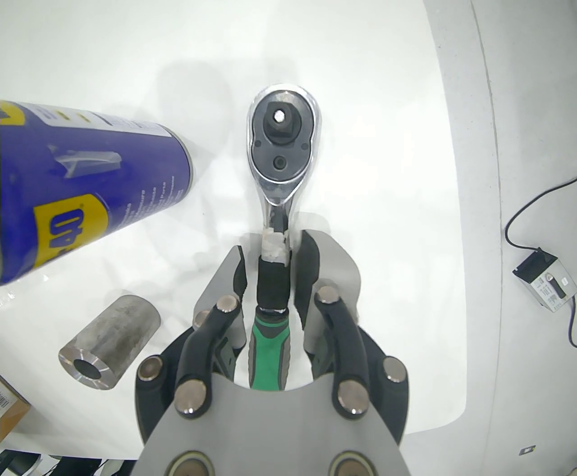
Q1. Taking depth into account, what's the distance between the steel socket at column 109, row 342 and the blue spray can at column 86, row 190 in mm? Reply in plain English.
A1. Straight-line distance, the steel socket at column 109, row 342 to the blue spray can at column 86, row 190: 111 millimetres.

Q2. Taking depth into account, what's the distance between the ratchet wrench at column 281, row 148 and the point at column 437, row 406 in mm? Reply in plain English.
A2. Straight-line distance, the ratchet wrench at column 281, row 148 to the point at column 437, row 406: 249 millimetres.

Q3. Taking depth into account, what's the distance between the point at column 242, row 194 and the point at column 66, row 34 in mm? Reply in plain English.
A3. Straight-line distance, the point at column 242, row 194 to the point at column 66, row 34: 121 millimetres.

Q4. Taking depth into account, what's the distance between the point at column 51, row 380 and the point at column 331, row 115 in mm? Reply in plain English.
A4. Straight-line distance, the point at column 51, row 380 to the point at column 331, row 115: 373 millimetres.

